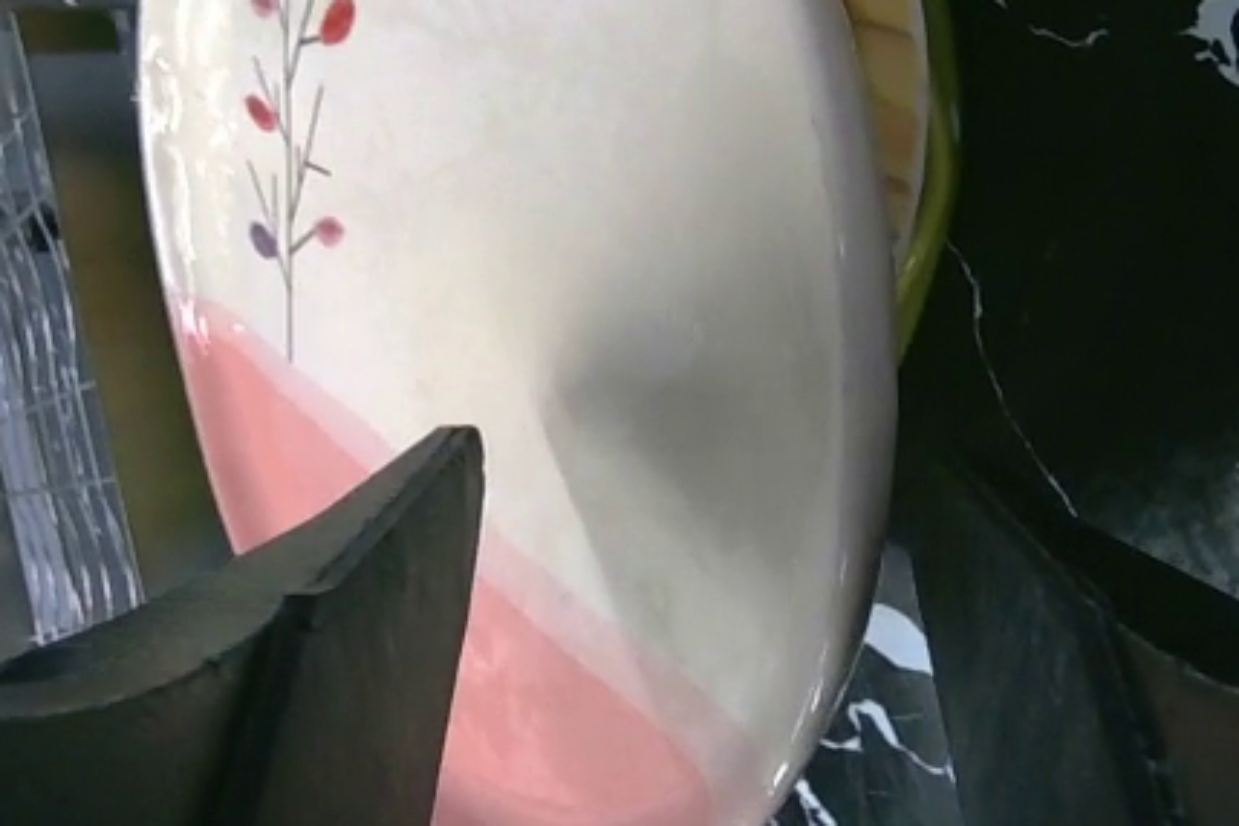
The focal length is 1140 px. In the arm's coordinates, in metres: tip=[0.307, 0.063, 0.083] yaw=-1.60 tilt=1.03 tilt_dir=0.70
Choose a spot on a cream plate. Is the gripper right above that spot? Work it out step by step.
Cream plate: at (408, 252)
Going straight down, the gripper lands at: (1006, 368)
Gap right in the image ≈ -0.063 m
Gap up in the image ≈ 0.022 m
Image right, in the arm's axes = (cos(yaw), sin(yaw)) = (cos(-1.60), sin(-1.60)) = (-0.029, -1.000)
Image up, in the arm's axes = (-sin(yaw), cos(yaw)) = (1.000, -0.029)
Move = gap right * image right + gap up * image up = -0.063 * (-0.029, -1.000) + 0.022 * (1.000, -0.029) = (0.024, 0.062) m
New position = tip + move = (0.307, 0.063) + (0.024, 0.062) = (0.331, 0.125) m
Length of the move = sqrt(0.024^2 + 0.062^2) = 0.066 m
Lined up (within 0.02 m)? 0.066 >= 0.02, so no
